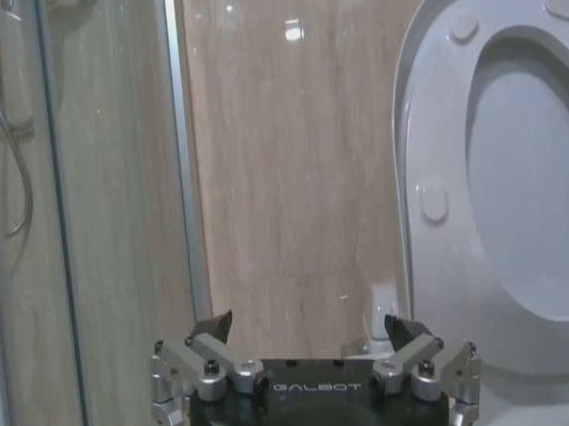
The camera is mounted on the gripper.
camera to the surface at [113, 236] distance pls
Give it in inches. A rough figure will do.
29 inches.
Need depth of the surface at [204, 102] from the camera. Give it in inches. A rough figure will do.
30 inches.
I want to know how far the surface at [496, 407] is from the camera. Give it in inches. A rough figure will do.
17 inches.
So how far away from us is the surface at [496, 226] in this picture (inches)? A rough figure will do.
18 inches.
Camera distance of the surface at [106, 99] (inches)? A rough figure will do.
30 inches.
More than 70 inches between the camera and the surface at [107, 345]? Write 1 for yes and 0 for no.
0
How far is the surface at [40, 260] from where the picture was taken (inches)? A rough figure will do.
31 inches.
